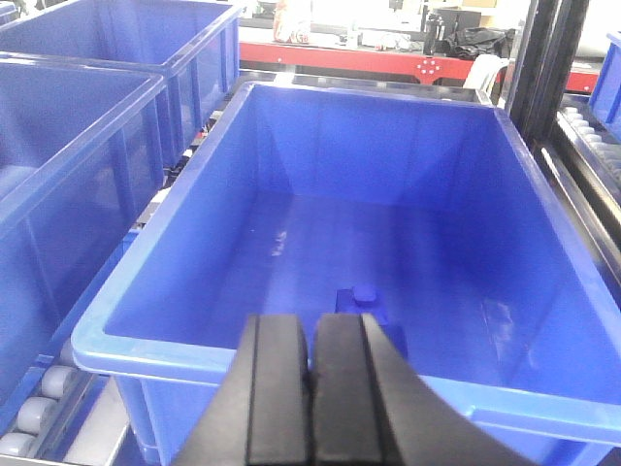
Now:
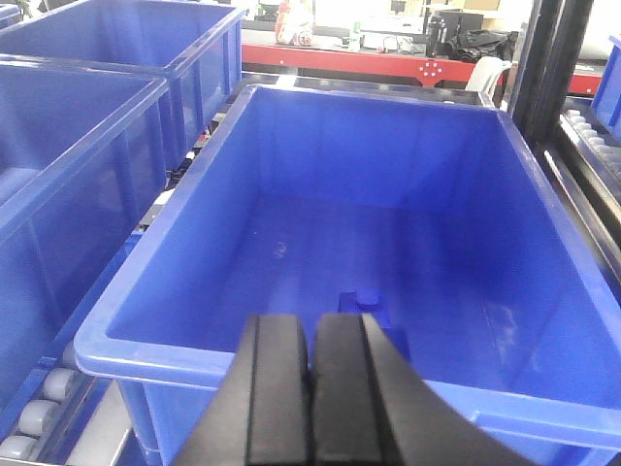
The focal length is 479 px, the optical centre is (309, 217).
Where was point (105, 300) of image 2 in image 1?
[102, 297]
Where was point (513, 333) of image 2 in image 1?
[510, 330]
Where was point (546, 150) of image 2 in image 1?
[543, 148]
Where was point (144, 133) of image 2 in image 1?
[141, 131]
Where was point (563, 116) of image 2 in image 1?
[560, 114]
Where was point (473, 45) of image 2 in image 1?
[471, 42]
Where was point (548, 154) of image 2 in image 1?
[545, 152]
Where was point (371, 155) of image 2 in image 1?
[368, 153]
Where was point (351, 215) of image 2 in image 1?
[349, 212]
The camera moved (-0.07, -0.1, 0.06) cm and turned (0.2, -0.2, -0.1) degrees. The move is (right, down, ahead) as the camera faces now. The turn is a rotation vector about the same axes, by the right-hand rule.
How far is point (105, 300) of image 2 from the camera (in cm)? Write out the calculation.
Same point in image 1: (102, 297)
Lens distortion: small
With the camera's turn undone = (102, 297) rotated by (-0.2, 0.2, 0.1) degrees = (104, 298)
Shift in y = 298 - 300 = -2 px, too small to triangulate
Depth by eye: about 31.8 cm
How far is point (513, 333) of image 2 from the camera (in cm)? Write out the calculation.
Same point in image 1: (510, 330)
Lens distortion: small
With the camera's turn undone = (510, 330) rotated by (-0.2, 0.2, 0.1) degrees = (512, 332)
Shift in x = 512 - 513 = -1 px, too small to triangulate
Depth by eye: about 46.3 cm
